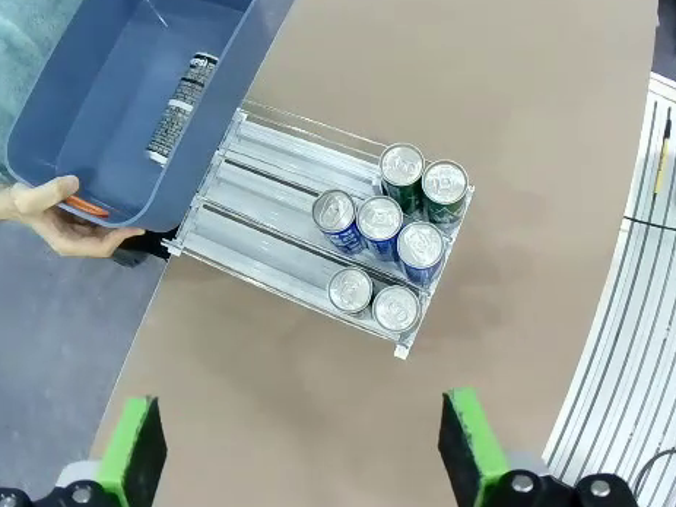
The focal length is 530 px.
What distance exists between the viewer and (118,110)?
55.8cm

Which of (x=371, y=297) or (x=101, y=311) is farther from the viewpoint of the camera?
(x=101, y=311)

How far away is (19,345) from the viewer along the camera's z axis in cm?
177.5

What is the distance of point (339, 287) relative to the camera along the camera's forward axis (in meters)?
0.585

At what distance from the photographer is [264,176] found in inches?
29.82

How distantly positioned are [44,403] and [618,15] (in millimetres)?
2081

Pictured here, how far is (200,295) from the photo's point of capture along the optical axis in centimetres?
74.3

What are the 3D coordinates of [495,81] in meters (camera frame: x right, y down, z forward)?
(0.238, -0.254, 0.734)

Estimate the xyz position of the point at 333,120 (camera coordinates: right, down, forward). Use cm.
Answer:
(-0.5, -19.6, 76.3)

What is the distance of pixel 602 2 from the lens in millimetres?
731

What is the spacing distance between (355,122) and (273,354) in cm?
35.3

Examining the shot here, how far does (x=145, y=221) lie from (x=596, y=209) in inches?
22.83

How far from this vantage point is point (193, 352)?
2.393 ft

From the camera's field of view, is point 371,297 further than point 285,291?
No

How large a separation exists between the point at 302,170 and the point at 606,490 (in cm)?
68.6

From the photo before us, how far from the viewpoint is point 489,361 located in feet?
2.173

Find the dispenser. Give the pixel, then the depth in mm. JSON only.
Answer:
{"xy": [257, 199], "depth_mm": 752}

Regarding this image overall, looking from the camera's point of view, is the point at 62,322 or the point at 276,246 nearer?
the point at 276,246
